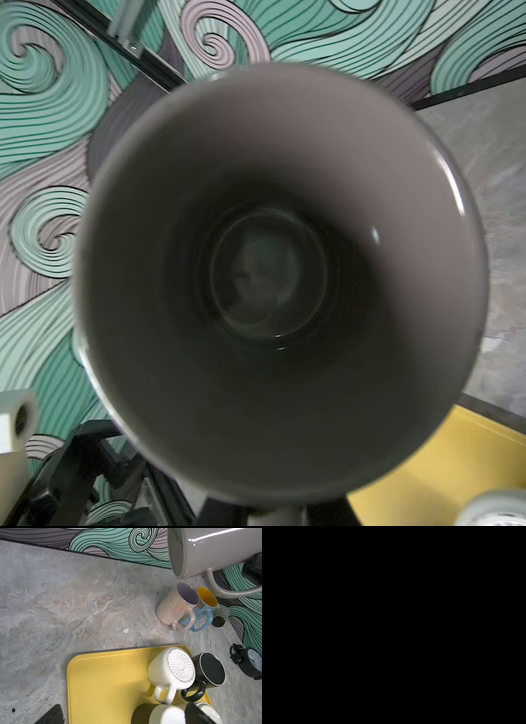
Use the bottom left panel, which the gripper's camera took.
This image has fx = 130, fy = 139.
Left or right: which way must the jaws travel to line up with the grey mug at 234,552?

right

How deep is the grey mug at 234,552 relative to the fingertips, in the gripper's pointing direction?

4.0 inches

